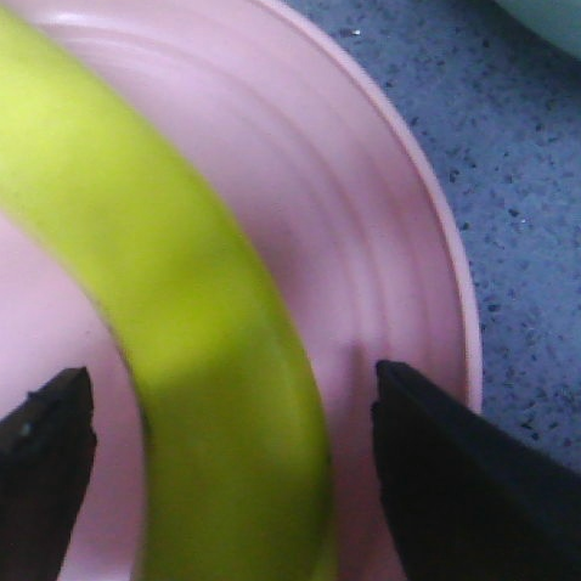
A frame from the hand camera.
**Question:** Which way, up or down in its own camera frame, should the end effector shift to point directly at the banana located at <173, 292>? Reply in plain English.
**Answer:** Needs to go up.

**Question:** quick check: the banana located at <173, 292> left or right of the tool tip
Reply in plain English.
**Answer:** I'm going with left.

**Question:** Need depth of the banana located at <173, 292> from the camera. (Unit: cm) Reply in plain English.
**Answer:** It's 13.3 cm away.

